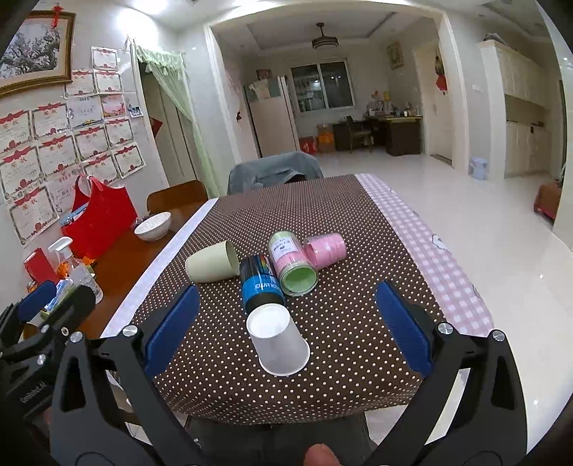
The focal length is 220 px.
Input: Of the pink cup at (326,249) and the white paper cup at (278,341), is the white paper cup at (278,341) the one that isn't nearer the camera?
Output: No.
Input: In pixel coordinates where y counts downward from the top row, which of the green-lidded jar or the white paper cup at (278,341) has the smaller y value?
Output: The green-lidded jar.
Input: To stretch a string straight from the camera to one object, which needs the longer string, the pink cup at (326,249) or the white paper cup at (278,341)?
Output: The pink cup.
